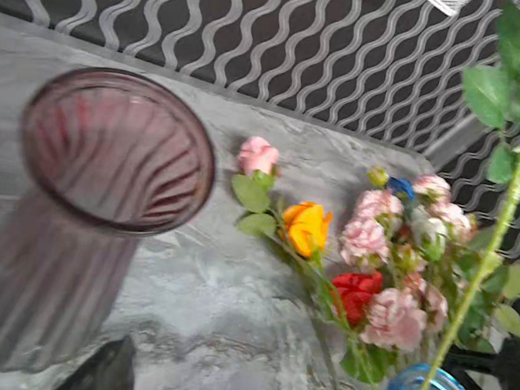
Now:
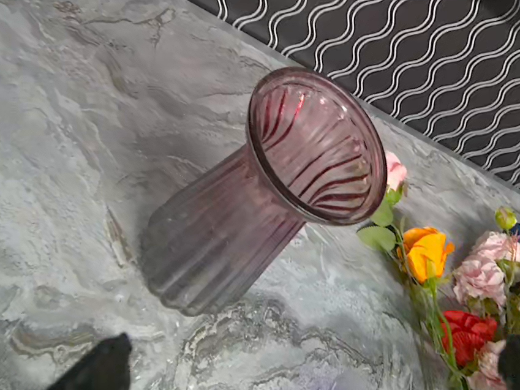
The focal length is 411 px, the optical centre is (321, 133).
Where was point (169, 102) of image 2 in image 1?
out of view
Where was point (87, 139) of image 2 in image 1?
out of view
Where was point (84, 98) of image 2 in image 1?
out of view
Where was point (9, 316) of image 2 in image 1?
out of view
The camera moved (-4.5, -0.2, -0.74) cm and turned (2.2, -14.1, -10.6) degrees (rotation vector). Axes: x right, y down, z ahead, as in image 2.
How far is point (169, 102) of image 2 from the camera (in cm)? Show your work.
In image 1: out of view, so can't triangulate
Estimated depth: about 44.9 cm
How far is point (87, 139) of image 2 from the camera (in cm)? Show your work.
In image 1: out of view, so can't triangulate
Estimated depth: about 37.9 cm
